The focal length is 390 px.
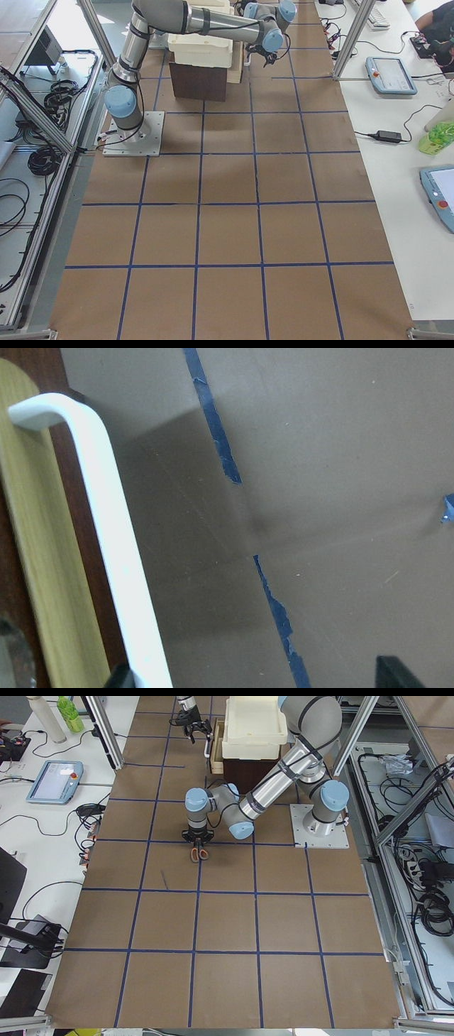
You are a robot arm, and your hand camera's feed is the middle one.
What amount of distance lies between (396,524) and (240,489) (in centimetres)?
10.7

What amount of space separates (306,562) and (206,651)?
0.103 metres

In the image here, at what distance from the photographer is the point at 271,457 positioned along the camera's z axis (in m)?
0.269

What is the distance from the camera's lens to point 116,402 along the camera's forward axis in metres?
0.312

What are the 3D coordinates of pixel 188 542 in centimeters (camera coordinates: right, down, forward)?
(-2.9, 1.8, 29.3)

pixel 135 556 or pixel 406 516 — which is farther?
pixel 406 516

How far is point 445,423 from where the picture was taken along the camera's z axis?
23.0cm

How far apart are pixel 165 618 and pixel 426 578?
0.620 ft

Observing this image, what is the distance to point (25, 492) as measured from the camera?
0.535ft

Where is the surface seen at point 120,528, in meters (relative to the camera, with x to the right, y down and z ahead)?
(-0.039, 0.004, 0.140)

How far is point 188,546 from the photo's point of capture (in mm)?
293

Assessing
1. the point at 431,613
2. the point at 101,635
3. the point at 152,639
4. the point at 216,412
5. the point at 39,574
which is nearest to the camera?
the point at 152,639

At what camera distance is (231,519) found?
280 millimetres

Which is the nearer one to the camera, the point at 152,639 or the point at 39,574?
the point at 152,639

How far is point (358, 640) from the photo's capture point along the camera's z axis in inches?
9.88

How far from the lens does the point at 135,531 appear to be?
0.309 metres

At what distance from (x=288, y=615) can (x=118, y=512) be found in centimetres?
16.6

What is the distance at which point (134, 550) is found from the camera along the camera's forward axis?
0.141m

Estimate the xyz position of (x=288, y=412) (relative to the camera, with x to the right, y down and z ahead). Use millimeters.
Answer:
(42, -72, 263)

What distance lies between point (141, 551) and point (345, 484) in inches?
6.42

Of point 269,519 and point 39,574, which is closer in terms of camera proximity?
point 39,574

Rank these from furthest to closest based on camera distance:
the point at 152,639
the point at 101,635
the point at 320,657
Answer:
the point at 320,657 > the point at 101,635 > the point at 152,639
